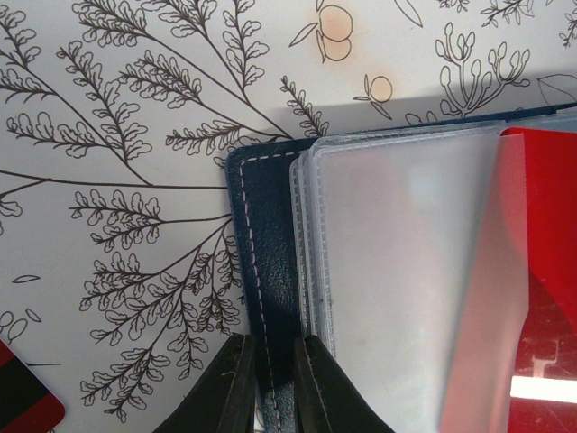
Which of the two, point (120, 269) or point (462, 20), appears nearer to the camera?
point (120, 269)

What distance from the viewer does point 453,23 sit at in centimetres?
11.0

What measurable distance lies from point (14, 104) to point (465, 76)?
0.114 meters

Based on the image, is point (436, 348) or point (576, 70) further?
point (576, 70)

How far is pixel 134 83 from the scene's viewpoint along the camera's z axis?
8.2 cm

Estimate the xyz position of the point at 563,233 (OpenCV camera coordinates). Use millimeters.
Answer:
(70, 4, 103)

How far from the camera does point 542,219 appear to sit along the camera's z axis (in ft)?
0.342

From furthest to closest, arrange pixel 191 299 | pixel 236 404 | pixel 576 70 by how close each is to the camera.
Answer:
pixel 576 70
pixel 191 299
pixel 236 404

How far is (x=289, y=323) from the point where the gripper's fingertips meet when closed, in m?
0.009

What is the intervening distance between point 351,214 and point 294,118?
0.090 ft

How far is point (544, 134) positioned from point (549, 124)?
0.072 ft

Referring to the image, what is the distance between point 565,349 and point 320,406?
0.083 m

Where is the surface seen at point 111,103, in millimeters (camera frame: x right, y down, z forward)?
(-38, -24, 81)

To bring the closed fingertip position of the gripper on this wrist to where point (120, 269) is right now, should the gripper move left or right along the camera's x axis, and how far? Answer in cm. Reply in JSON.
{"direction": "left", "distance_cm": 3.4}

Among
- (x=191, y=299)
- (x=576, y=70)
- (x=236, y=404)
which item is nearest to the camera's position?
(x=236, y=404)

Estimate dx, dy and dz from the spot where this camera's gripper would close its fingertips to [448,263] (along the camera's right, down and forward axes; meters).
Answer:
(0.043, -0.022, 0.004)

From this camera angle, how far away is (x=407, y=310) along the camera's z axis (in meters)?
0.098

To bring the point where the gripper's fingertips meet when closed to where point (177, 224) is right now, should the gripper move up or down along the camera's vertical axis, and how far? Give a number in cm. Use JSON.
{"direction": "up", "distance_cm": 3.2}

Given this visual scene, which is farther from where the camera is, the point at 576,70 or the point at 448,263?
the point at 576,70

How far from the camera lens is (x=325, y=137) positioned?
0.306ft

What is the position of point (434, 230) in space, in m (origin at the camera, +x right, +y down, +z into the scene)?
(0.035, 0.003, 0.097)

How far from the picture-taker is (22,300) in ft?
0.258

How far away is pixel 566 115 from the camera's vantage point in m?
0.125

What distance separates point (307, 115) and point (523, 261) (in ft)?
0.226

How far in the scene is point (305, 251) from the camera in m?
0.091

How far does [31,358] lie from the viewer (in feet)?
0.263
